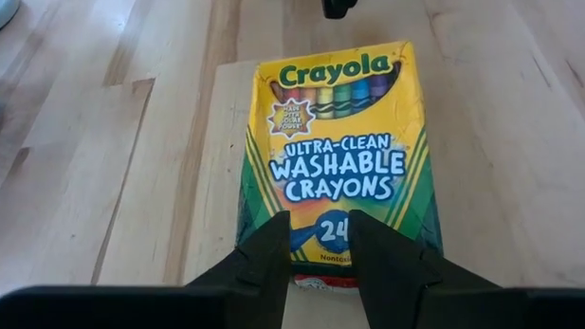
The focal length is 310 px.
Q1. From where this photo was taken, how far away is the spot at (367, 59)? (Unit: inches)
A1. 5.5 inches

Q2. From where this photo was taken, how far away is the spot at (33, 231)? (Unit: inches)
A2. 6.4 inches

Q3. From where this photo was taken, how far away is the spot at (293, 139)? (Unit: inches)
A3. 5.2 inches

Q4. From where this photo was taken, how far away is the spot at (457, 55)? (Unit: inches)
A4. 6.4 inches

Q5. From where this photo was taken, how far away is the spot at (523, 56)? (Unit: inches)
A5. 6.1 inches

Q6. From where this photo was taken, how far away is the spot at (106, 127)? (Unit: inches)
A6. 7.5 inches

